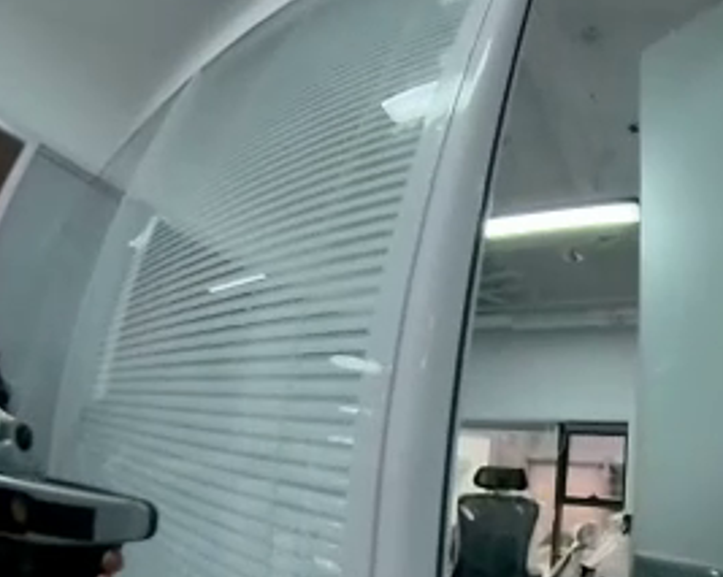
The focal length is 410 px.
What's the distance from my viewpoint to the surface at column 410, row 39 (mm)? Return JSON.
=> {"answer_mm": 641}
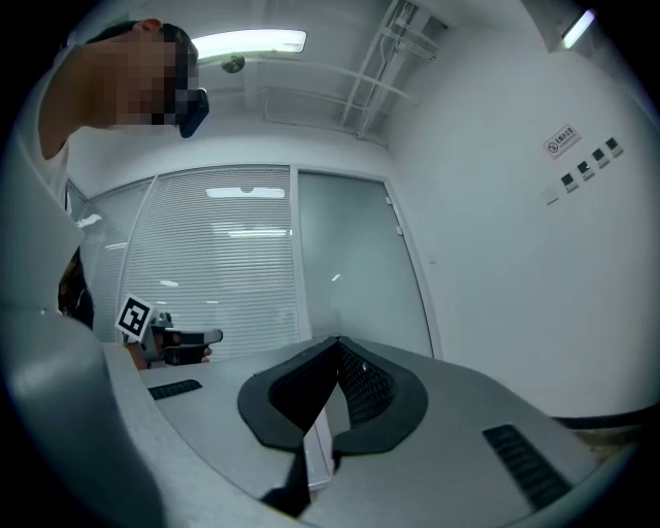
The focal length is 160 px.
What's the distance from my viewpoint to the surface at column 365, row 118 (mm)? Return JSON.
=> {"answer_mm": 1408}
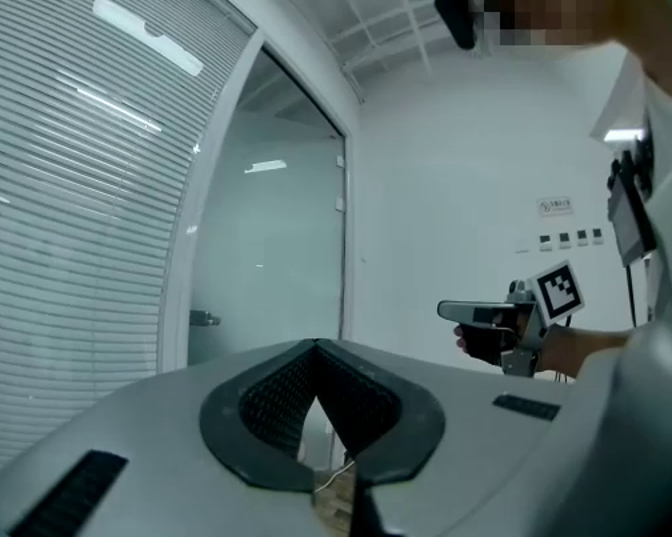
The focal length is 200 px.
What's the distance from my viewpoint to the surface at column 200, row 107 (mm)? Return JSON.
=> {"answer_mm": 373}
